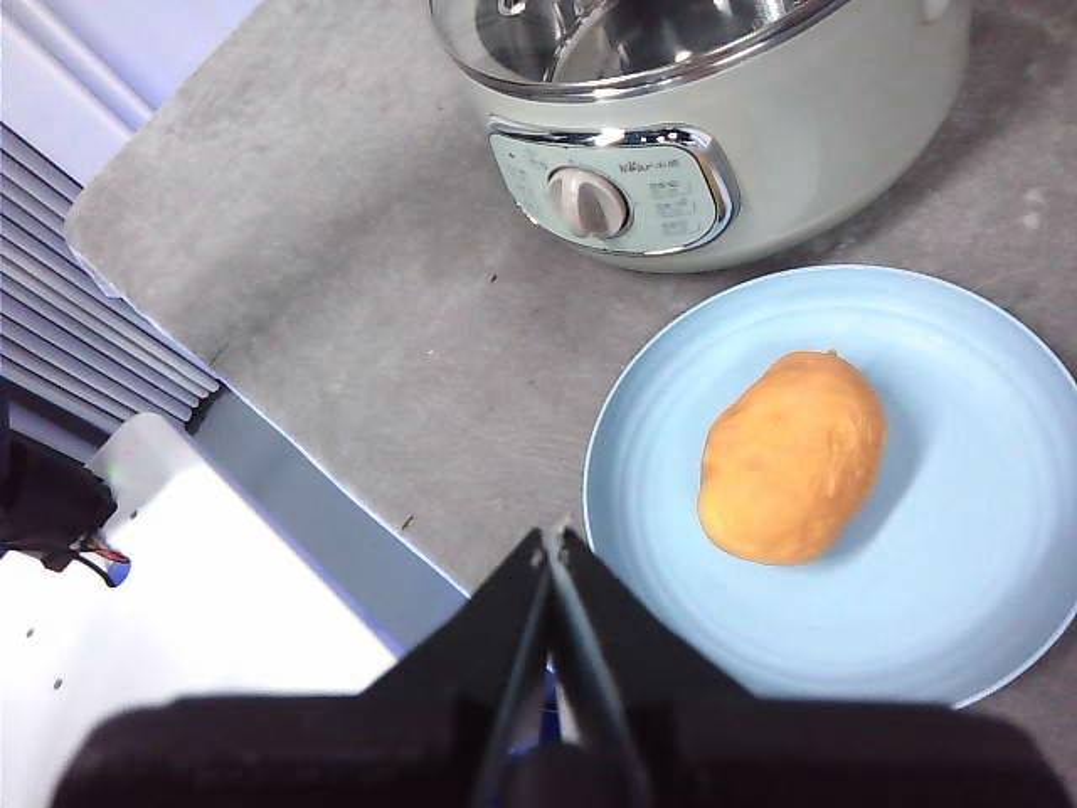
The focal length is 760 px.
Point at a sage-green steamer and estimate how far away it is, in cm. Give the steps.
Position in the image: (825, 152)
Opposite edges: (488, 136), (933, 136)
Apparent span = 933 - 488 = 445 px
True span ≈ 20.6 cm
Distance from the camera = focal length * true span / apparent span = 760 * 20.6 / 445 = 35.2 cm
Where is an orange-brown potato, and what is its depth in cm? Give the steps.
Position in the image: (791, 455)
Opposite edges: (722, 548), (861, 371)
Apparent span = sqrt((861 - 722)^2 + (548 - 371)^2) = 225 px
True span ≈ 8.9 cm
Distance from the camera = focal length * true span / apparent span = 760 * 8.9 / 225 = 30.1 cm
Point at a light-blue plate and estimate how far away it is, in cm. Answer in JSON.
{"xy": [993, 556], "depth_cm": 29.2}
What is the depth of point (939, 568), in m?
0.30
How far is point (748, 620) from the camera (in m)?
0.31
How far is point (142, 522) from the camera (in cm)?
48.0
